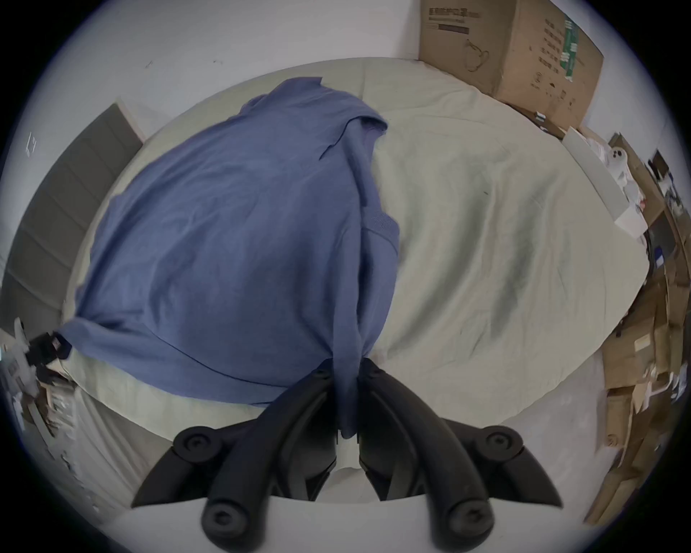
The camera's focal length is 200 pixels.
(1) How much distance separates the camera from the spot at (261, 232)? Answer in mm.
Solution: 185 mm, roughly.
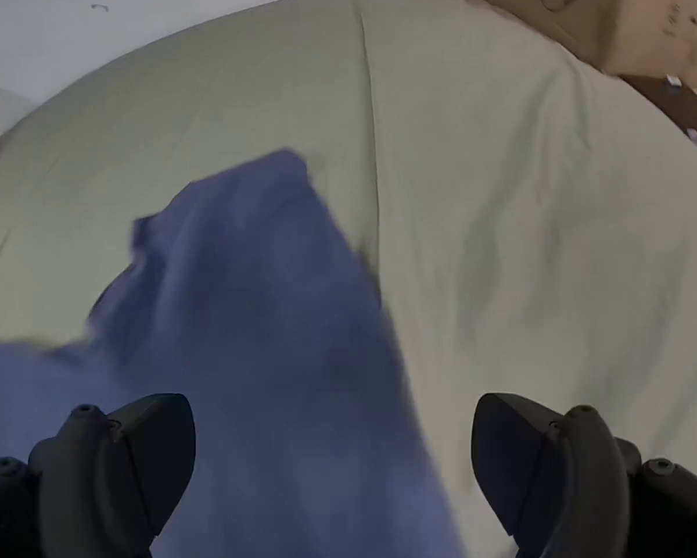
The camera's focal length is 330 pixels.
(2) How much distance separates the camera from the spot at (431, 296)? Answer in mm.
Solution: 207 mm, roughly.
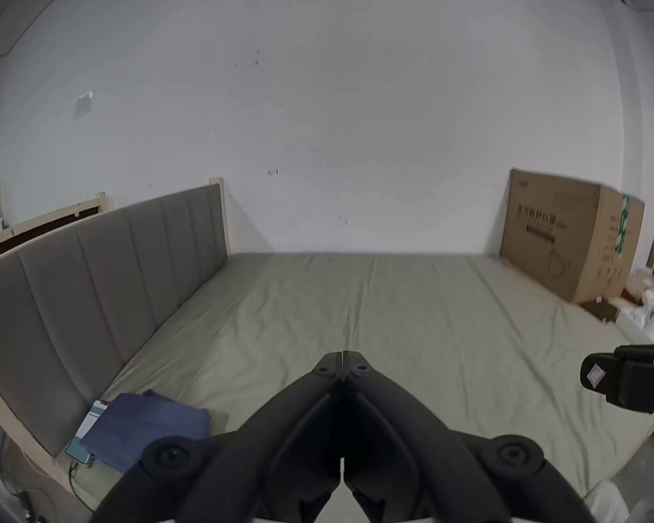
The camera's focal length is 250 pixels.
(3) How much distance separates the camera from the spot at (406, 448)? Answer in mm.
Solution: 53 mm, roughly.
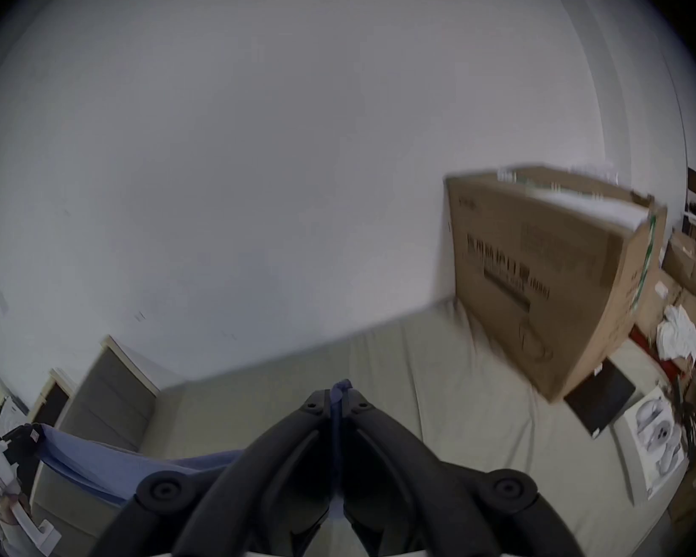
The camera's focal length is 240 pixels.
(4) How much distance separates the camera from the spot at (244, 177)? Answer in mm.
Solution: 624 mm, roughly.
